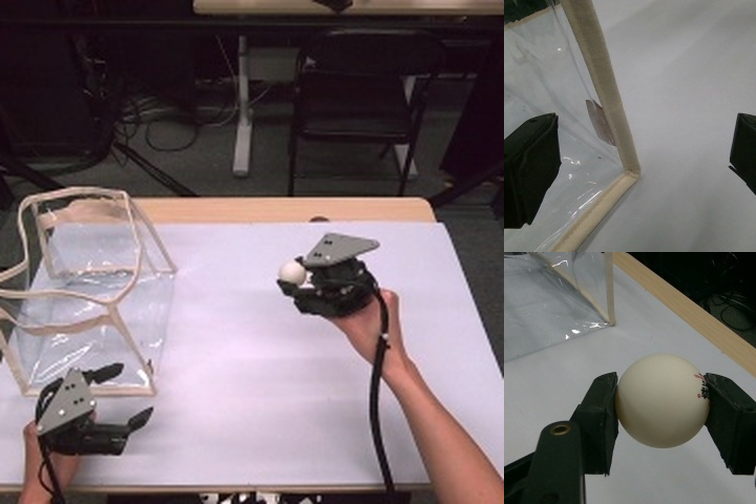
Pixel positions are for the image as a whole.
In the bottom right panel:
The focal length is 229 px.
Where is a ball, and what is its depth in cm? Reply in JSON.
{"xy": [662, 399], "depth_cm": 8.2}
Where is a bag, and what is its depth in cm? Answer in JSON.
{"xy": [508, 310], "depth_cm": 35.0}
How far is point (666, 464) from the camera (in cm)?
24.0
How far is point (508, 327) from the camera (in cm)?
32.8
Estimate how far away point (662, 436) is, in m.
0.085
